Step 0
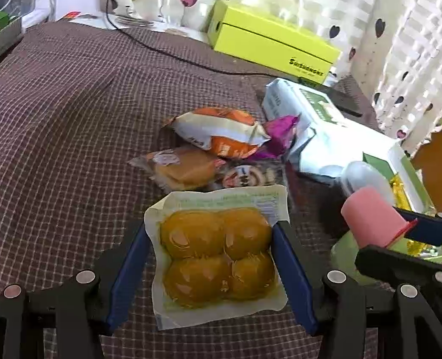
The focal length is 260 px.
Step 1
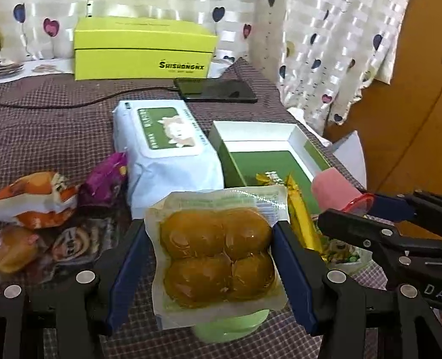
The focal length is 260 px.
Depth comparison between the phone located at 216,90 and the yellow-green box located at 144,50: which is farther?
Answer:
phone
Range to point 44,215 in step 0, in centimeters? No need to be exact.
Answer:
16
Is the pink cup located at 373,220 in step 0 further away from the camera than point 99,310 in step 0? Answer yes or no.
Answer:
yes
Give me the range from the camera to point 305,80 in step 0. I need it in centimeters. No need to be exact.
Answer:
51
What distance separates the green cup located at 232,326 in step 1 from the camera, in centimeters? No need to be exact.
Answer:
15
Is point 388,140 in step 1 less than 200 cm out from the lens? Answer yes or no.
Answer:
yes
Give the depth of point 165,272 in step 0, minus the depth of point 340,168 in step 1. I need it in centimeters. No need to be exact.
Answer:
-30
